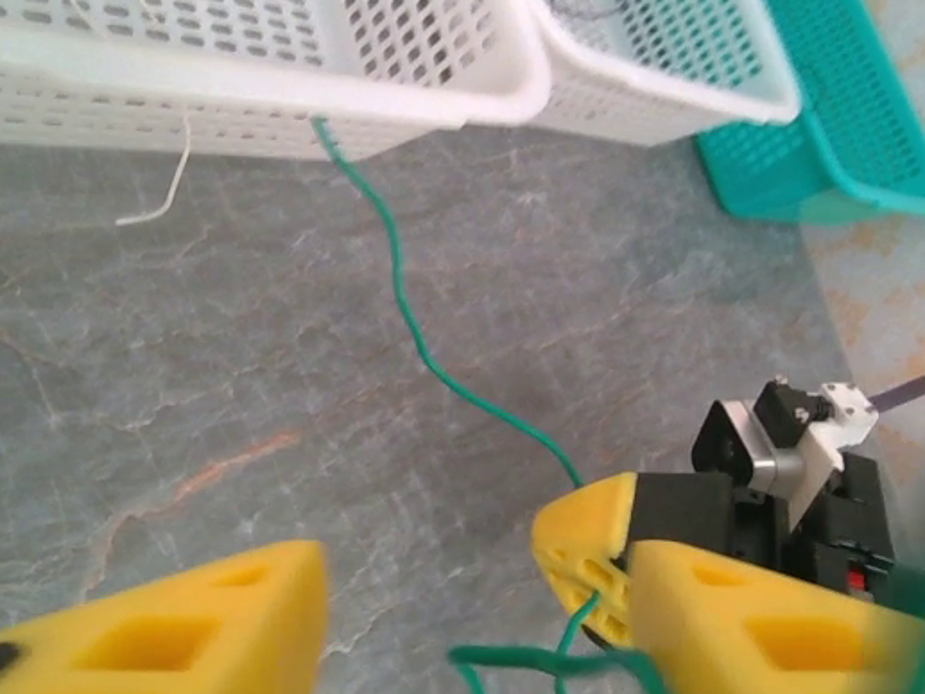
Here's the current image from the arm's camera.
[request] Sideways, where's the white basket at column 363, row 6 compared to the fingertips?
[reply] 0.06 metres left
[request] distance camera the white basket at column 363, row 6
[reply] 0.37 metres
